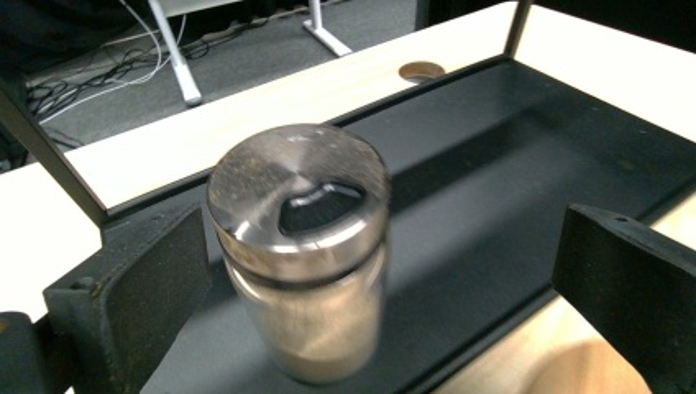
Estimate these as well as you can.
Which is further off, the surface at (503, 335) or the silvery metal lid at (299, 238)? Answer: The surface at (503, 335).
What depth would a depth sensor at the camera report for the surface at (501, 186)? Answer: 24.6 cm.
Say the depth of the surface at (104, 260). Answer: 6.2 cm.
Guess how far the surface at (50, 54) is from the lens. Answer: 165.1 cm.
